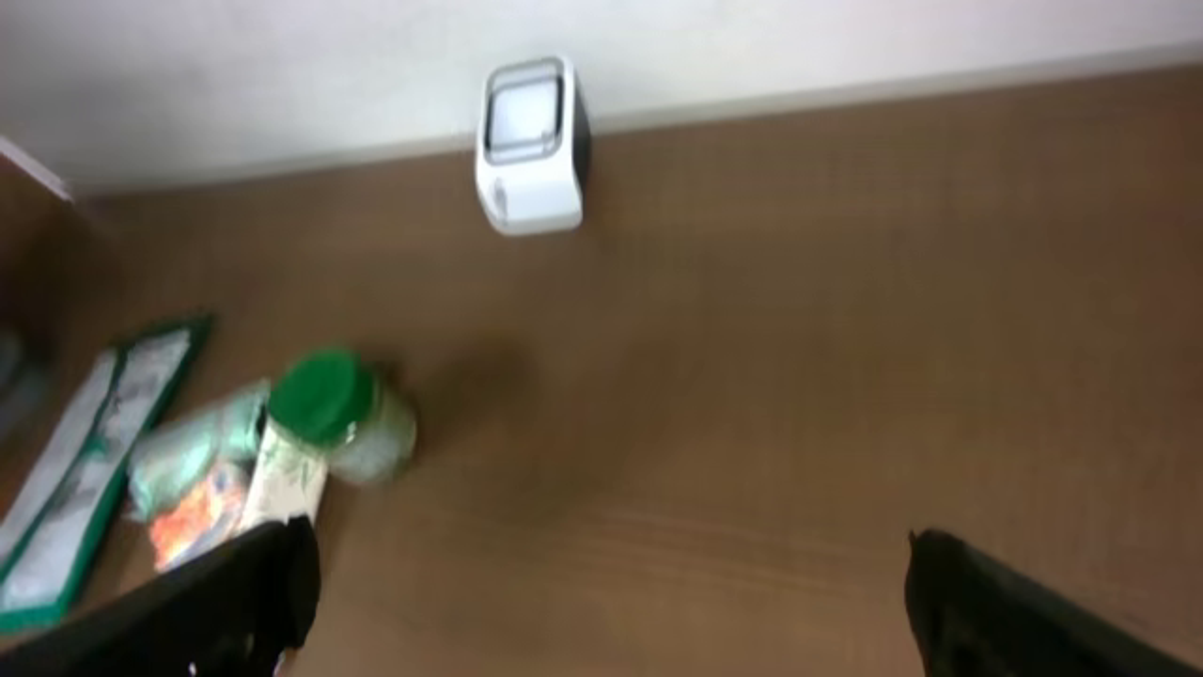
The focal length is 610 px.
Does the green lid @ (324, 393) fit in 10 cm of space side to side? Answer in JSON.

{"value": true}

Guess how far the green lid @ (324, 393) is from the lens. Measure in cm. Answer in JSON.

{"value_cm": 39.0}

